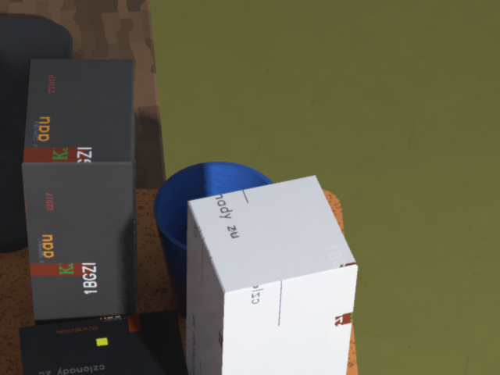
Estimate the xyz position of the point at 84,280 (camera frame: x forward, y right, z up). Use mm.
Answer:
(1048, -94, -53)

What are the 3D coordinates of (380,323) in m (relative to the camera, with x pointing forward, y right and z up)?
(2.068, 0.146, -0.153)

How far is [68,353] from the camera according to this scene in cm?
104.7

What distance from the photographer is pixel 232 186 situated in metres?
1.13

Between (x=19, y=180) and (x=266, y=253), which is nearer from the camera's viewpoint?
(x=266, y=253)

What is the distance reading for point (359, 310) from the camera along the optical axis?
2.08 m

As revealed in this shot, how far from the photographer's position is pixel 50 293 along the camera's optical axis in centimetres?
105.5

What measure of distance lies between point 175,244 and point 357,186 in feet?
3.78

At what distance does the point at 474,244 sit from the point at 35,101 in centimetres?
121.1

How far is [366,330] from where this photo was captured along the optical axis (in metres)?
2.06

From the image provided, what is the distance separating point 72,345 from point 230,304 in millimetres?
167

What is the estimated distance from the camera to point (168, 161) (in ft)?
7.34

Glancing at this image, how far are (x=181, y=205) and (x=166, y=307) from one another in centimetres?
6.7

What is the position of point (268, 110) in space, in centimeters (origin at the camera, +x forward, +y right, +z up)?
(230.3, 2.3, 9.6)

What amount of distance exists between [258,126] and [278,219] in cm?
134.2

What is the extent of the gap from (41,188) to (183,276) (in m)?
0.14

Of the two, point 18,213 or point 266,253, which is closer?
point 266,253

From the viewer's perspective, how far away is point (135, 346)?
1.05m

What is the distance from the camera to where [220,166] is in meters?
1.12

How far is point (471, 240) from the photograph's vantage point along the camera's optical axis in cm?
216.1

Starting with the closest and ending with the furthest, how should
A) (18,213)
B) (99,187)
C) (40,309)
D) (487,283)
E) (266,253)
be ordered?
(266,253) → (99,187) → (40,309) → (18,213) → (487,283)

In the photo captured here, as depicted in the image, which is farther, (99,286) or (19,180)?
(19,180)

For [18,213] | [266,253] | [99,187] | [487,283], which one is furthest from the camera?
[487,283]
